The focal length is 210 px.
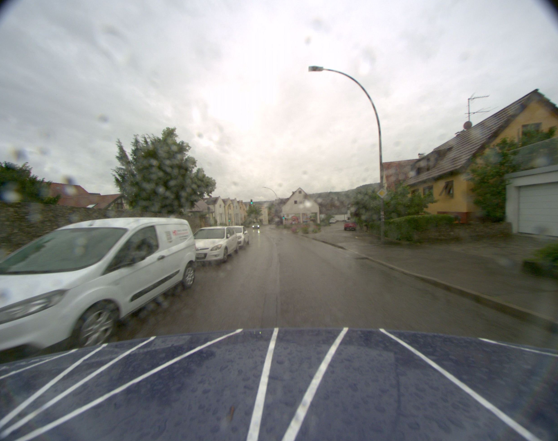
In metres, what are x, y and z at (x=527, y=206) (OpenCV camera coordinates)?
(10.75, -0.60, 9.03)

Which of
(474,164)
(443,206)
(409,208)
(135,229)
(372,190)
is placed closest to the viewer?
(135,229)

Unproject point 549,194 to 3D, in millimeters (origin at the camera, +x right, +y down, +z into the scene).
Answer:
(10561, -1016, 8162)

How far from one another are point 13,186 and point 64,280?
87.8 ft

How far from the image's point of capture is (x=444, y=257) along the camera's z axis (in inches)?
300

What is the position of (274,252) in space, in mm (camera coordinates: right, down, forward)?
(-280, 1785, 11290)

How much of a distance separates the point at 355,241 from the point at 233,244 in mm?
8812

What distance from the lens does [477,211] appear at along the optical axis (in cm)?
1173

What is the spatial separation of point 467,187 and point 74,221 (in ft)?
59.4

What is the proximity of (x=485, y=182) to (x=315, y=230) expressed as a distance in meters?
16.9

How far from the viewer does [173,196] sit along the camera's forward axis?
14.4 metres

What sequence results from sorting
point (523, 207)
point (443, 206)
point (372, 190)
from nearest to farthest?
point (523, 207), point (443, 206), point (372, 190)

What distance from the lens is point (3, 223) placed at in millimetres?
4772

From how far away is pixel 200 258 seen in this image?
284 inches

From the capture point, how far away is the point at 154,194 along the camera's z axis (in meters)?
13.2

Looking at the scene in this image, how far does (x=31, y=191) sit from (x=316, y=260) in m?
25.7

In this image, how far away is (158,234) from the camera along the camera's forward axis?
13.5 ft

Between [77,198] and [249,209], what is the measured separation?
163 feet

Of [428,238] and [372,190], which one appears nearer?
[428,238]

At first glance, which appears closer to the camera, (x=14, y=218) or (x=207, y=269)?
(x=14, y=218)

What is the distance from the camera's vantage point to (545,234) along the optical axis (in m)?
8.33

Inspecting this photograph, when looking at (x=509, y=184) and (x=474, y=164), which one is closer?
(x=509, y=184)

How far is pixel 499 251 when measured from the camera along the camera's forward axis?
7513 mm
